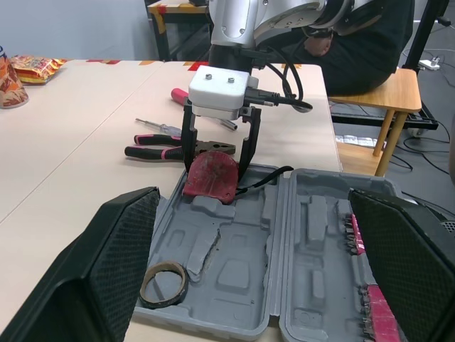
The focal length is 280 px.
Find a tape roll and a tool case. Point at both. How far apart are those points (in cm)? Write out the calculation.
Tape roll: at (166, 266), depth ≈ 24.0 cm
Tool case: at (264, 256), depth ≈ 25.4 cm
Difference across the image ≈ 8.6 cm
Depth difference = 25.4 − 24.0 = 1.4 cm
Distance = √(difference across the image² + depth difference²) = √(8.6² + 1.4²) = 8.7 cm
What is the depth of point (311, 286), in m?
0.23
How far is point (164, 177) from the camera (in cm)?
35.3
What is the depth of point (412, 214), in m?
0.07
